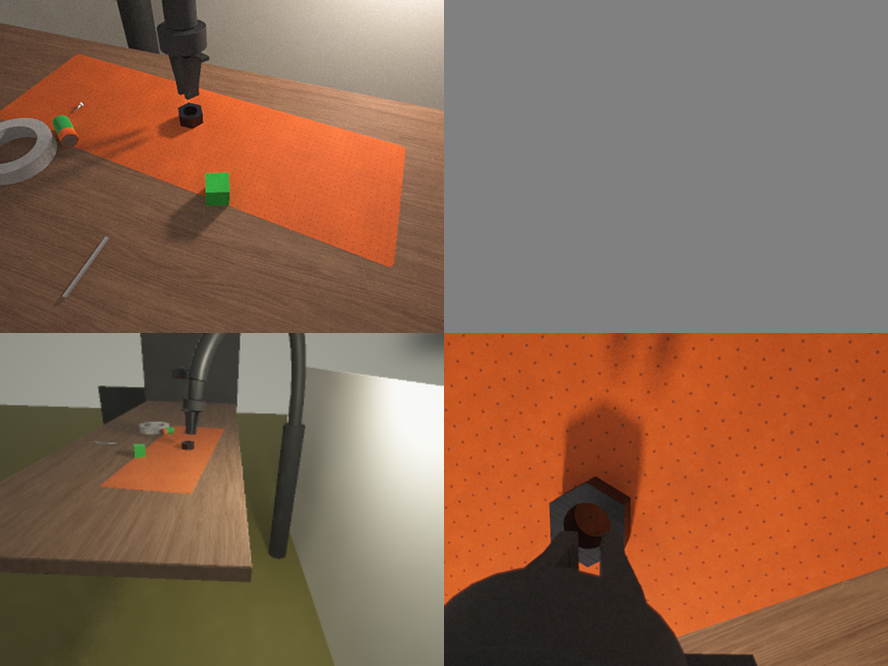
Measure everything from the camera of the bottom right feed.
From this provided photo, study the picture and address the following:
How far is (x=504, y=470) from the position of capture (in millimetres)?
210

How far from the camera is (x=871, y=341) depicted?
0.615 ft

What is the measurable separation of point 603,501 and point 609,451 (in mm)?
30

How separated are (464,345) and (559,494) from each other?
92 mm

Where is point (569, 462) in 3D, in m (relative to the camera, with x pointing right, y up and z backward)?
(-0.052, 0.020, -0.207)

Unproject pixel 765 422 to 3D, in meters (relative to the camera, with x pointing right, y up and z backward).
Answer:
(0.049, 0.038, -0.197)

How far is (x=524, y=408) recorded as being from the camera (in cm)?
20.2

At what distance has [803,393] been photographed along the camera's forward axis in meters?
0.19

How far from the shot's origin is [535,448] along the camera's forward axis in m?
0.21

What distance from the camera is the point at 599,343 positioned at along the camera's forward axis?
0.19m

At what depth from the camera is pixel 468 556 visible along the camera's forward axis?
222 millimetres

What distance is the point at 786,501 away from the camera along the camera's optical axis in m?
0.21

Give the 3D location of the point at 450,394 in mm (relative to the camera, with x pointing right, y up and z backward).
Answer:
(-116, 57, -202)

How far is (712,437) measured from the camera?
7.89 inches

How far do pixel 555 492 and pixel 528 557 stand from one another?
0.04 meters

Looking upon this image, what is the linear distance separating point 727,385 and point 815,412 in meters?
0.04
